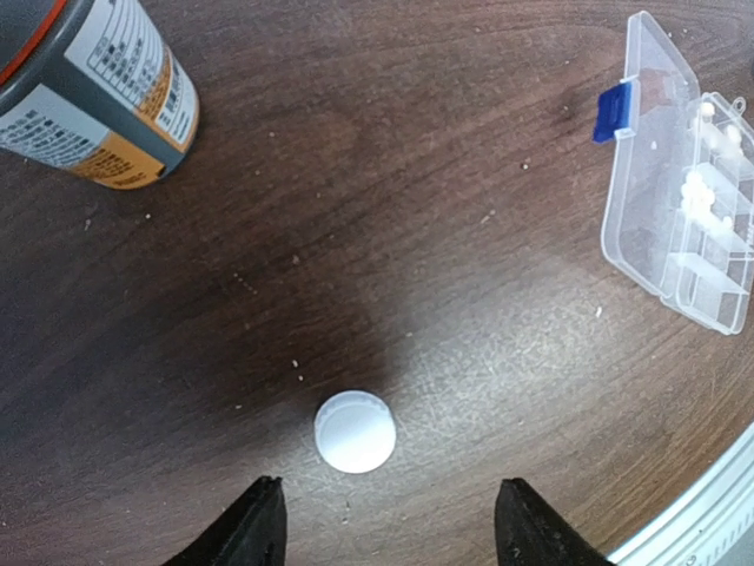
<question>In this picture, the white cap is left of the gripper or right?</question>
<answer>Left</answer>
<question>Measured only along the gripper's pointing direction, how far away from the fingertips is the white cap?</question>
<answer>0.041 m</answer>
